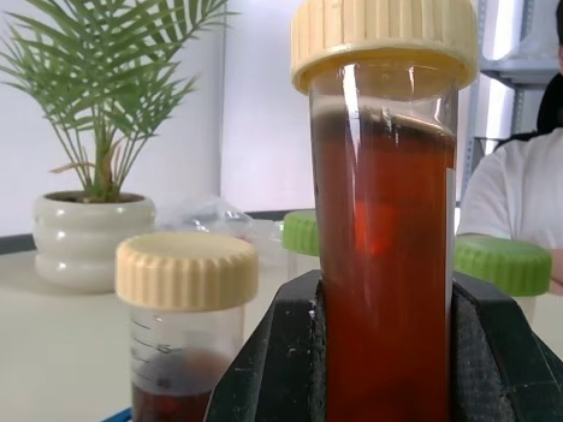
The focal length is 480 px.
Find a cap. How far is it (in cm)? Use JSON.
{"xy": [169, 269], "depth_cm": 10.7}
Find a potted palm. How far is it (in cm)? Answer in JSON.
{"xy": [93, 47], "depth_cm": 35.7}
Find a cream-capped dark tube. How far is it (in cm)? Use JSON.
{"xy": [385, 51], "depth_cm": 7.1}
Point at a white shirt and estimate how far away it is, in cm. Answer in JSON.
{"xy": [534, 194], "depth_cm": 81.7}
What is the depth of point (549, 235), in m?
0.798
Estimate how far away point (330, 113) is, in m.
0.077
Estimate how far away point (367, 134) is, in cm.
7.4
